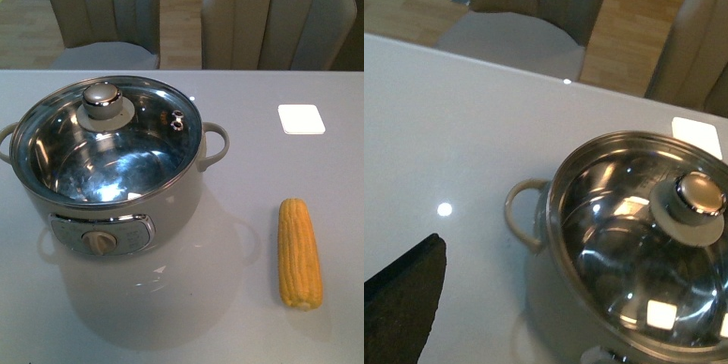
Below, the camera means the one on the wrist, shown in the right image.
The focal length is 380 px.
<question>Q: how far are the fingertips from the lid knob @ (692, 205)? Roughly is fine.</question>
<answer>223 millimeters</answer>
